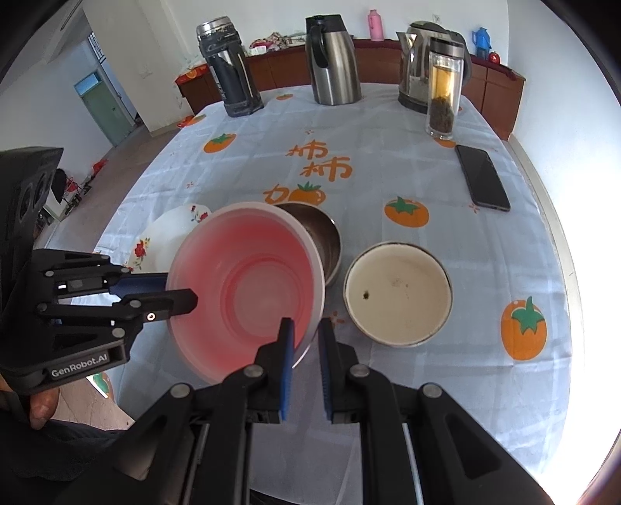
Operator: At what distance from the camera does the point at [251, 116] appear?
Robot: That's 56.4 cm.
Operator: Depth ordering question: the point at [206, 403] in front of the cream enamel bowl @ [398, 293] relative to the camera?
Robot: Yes
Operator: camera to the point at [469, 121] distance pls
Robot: Close to 40.3 cm.
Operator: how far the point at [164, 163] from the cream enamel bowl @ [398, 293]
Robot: Straight line: 66.9 cm.
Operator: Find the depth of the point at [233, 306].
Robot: About 18.8 cm.
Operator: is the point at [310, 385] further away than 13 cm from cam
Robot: Yes
